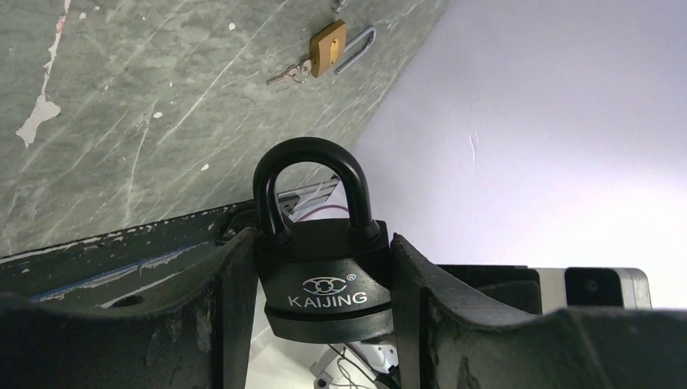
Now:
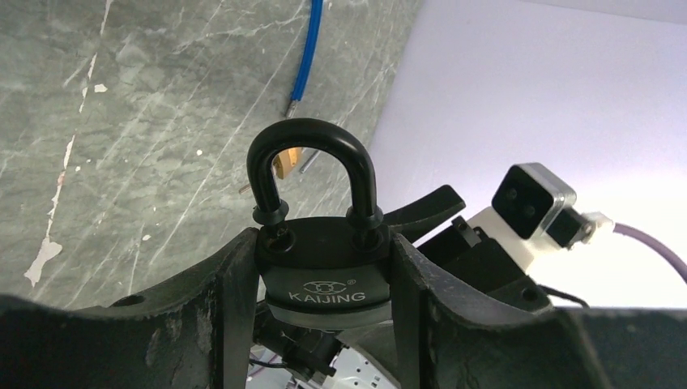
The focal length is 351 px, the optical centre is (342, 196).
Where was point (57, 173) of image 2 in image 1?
[55, 16]
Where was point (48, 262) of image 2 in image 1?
[44, 124]
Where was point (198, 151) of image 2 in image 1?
[231, 25]
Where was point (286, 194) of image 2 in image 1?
[314, 95]
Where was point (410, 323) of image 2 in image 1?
on the gripper
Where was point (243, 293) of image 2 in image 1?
on the gripper
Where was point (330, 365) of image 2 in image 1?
hidden
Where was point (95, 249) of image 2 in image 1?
[99, 118]
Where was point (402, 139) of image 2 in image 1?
[449, 60]
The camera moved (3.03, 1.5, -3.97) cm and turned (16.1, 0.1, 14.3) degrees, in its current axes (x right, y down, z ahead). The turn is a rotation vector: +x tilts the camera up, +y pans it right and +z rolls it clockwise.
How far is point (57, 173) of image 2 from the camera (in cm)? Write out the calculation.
Same point in image 1: (55, 16)
Lens distortion: small
Without the rotation = (55, 16) rotated by (-16.1, -0.1, -14.3) degrees = (52, 195)
Shift in y = 195 - 173 = 22 px
Pixels from centre = 195 - 196 = -1 px
Depth = (focal length × move down - pixels from centre × move ahead) / shift = (351 × 1.5 - (-1) × (-3.97)) / 22 = (526.5 - 3.97) / 22 = 522.53 / 22 = 23.8 cm
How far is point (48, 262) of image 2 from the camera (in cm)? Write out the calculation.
Same point in image 1: (44, 124)
Lens distortion: small
Without the rotation = (44, 124) rotated by (-16.1, -0.1, -14.3) degrees = (43, 299)
Shift in y = 299 - 262 = 37 px
Pixels from centre = 299 - 196 = 103 px
Depth = (focal length × move down - pixels from centre × move ahead) / shift = (351 × 1.5 - 103 × (-3.97)) / 37 = (526.5 - (-408.91)) / 37 = 935.41 / 37 = 25.3 cm
